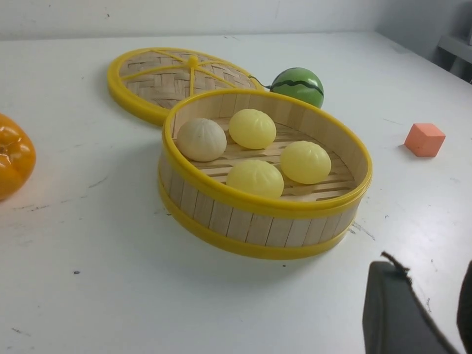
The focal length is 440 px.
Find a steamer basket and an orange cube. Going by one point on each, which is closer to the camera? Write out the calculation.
Steamer basket: pixel (288, 227), depth ≈ 38.7 cm
Orange cube: pixel (426, 136), depth ≈ 60.5 cm
Depths: 38.7 < 60.5
Closer: steamer basket
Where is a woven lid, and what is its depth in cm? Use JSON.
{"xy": [165, 74], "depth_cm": 58.0}
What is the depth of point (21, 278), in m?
0.338
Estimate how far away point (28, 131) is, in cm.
48.3
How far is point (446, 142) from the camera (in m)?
0.683
